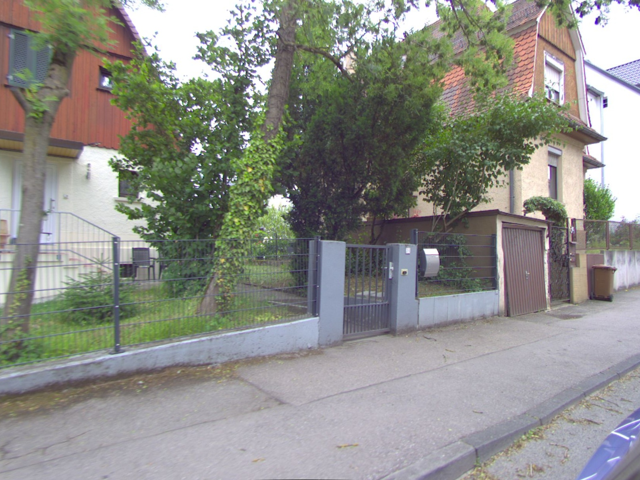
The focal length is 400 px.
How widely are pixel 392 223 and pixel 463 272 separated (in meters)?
2.48

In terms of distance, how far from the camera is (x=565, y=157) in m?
13.5

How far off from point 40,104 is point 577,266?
462 inches

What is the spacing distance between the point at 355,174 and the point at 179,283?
3820 mm

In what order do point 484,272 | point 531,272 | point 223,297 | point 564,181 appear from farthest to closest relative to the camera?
1. point 564,181
2. point 531,272
3. point 484,272
4. point 223,297

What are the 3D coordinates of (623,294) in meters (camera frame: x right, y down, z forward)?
(8.58, 1.48, 11.61)

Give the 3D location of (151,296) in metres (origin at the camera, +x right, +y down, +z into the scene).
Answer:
(-3.02, 0.98, 7.04)

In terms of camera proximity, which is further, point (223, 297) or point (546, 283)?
point (546, 283)

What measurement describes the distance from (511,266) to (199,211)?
641 cm

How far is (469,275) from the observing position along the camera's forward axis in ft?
27.7

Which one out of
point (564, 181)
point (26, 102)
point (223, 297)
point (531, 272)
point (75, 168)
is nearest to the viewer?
point (26, 102)

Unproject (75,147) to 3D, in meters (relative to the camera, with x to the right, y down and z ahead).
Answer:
(-6.31, -2.29, 9.99)

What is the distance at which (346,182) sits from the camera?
28.0ft

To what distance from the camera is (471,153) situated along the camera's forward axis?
8.75 m

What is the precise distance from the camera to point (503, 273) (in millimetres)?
8253

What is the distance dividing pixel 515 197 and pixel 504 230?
157 inches

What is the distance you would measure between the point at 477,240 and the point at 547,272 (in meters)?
2.57

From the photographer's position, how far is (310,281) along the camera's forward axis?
18.1 feet

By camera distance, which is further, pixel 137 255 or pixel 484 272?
pixel 137 255

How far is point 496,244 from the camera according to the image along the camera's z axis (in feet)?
26.7

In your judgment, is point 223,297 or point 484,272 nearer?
point 223,297

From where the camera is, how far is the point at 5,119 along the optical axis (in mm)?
9270

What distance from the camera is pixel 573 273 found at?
1051cm
